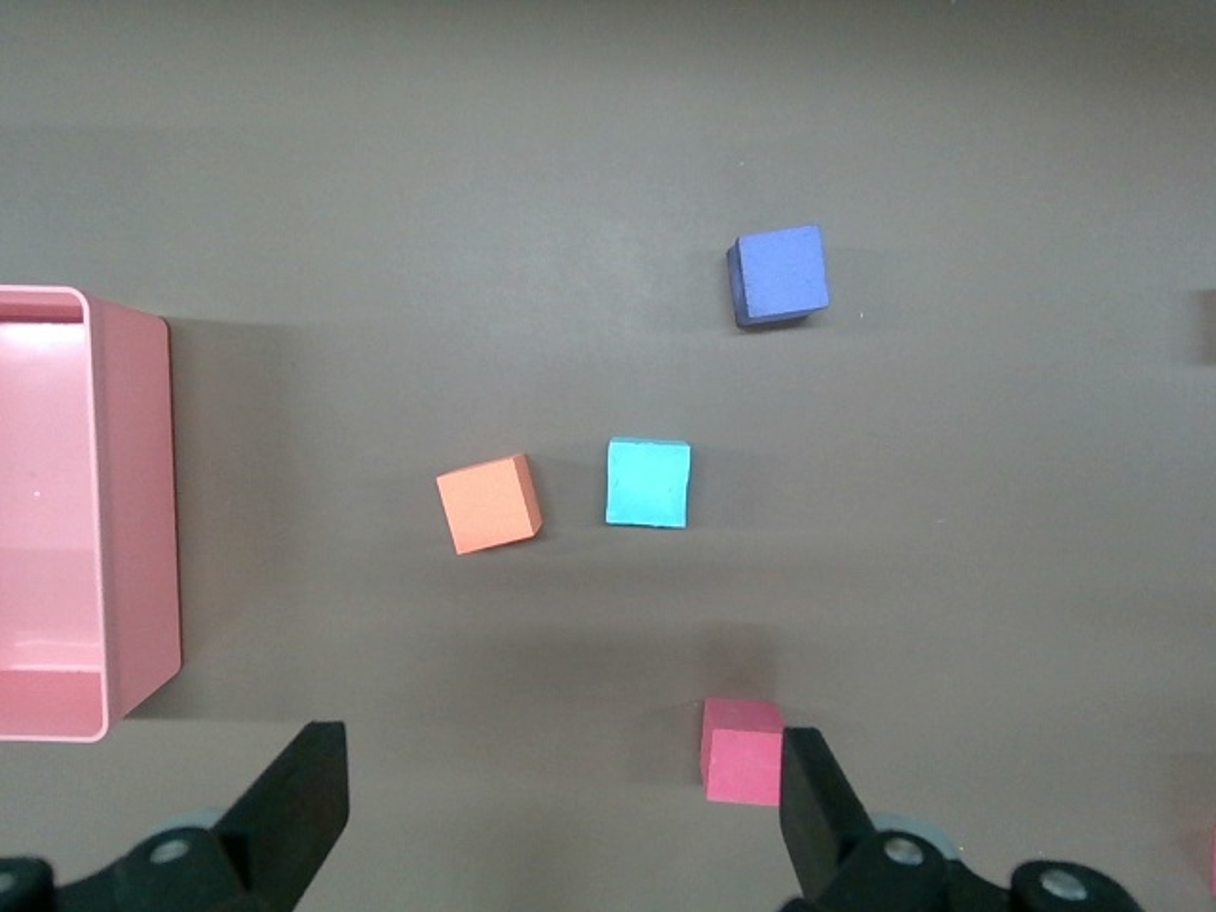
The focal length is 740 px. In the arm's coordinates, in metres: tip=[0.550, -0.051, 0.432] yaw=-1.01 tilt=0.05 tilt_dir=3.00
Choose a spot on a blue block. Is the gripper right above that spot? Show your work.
Blue block: pixel (648, 470)
Spot straight below the gripper: (616, 485)
Gap right in the picture ≈ 0.024 m
Gap up in the picture ≈ 0.011 m
Picture right, in the arm's axes = (cos(yaw), sin(yaw)) = (cos(-1.01), sin(-1.01)) = (0.532, -0.847)
Picture up, in the arm's axes = (-sin(yaw), cos(yaw)) = (0.847, 0.532)
Move = gap right * picture right + gap up * picture up = 0.024 * (0.532, -0.847) + 0.011 * (0.847, 0.532) = (0.022, -0.014) m
New position = tip + move = (0.550, -0.051) + (0.022, -0.014) = (0.572, -0.065) m
Distance to move = sqrt(0.022^2 + (-0.014)^2) = 0.026 m
Lined up (within 0.02 m)? 0.026 >= 0.02, so no
